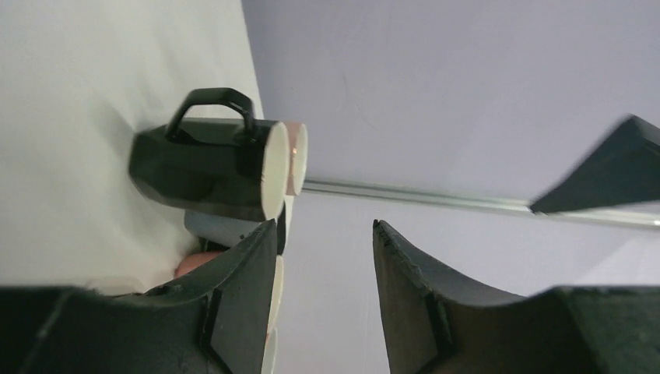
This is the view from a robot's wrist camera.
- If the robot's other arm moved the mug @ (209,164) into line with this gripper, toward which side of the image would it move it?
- right
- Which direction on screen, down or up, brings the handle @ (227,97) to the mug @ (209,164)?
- down
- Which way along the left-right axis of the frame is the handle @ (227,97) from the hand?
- left
